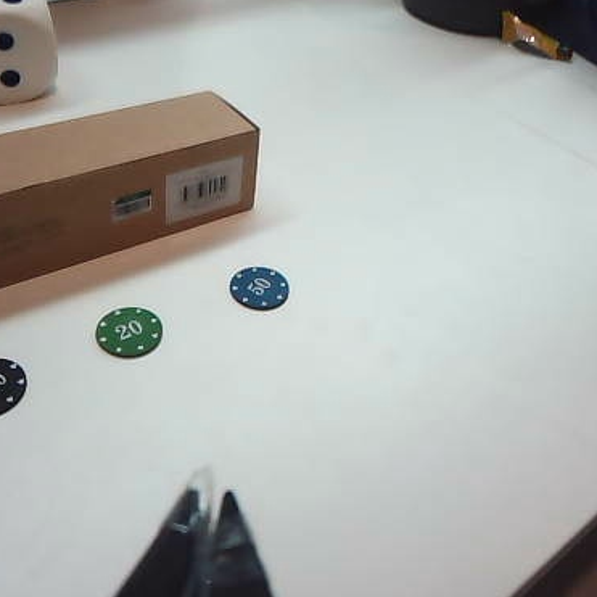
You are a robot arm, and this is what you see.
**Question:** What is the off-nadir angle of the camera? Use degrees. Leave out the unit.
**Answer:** 47

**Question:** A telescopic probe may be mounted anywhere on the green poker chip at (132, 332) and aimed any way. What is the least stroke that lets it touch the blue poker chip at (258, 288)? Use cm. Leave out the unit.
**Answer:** 5

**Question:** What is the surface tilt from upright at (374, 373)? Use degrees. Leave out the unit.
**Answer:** 90

